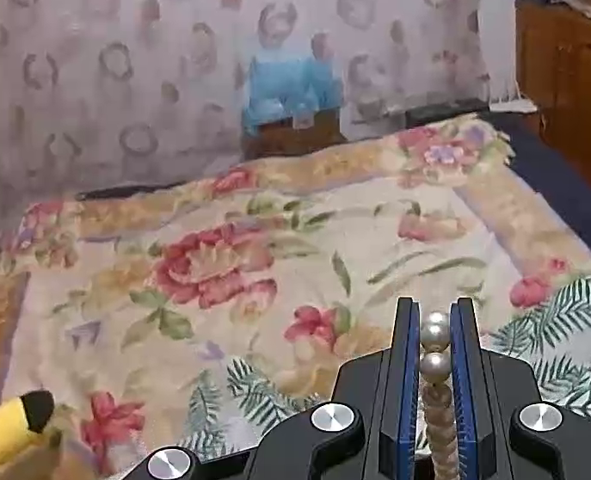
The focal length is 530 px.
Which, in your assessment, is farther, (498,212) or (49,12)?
(49,12)

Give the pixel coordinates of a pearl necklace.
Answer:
(447, 458)

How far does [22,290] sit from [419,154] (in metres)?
1.019

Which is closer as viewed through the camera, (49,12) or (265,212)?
(265,212)

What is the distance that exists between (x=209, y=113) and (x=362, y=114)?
0.608m

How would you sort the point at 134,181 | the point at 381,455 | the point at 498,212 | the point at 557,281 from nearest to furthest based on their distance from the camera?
the point at 381,455
the point at 557,281
the point at 498,212
the point at 134,181

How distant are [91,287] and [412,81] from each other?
4.817 ft

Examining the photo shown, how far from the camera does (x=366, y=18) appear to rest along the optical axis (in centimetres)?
187.0

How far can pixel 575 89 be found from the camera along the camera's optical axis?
168.6cm

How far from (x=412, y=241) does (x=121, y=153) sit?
4.525ft

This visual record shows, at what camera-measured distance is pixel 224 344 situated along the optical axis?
2.903 feet

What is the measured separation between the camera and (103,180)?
2046mm

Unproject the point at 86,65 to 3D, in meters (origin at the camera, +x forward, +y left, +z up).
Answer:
(1.809, 0.816, 0.609)

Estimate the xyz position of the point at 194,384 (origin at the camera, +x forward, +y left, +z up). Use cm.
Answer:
(80.6, 16.6, -22.6)

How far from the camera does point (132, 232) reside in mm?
1256

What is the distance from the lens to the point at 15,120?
186.0cm

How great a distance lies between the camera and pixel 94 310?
3.361 feet

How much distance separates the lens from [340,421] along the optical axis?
8.3cm
